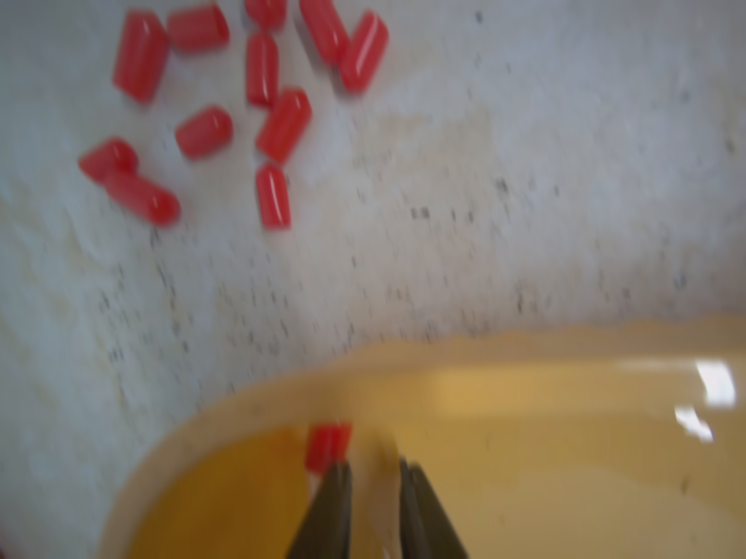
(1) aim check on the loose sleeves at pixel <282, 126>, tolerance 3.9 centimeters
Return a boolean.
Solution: False
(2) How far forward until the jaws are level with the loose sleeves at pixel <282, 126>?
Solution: 3.9 centimeters.
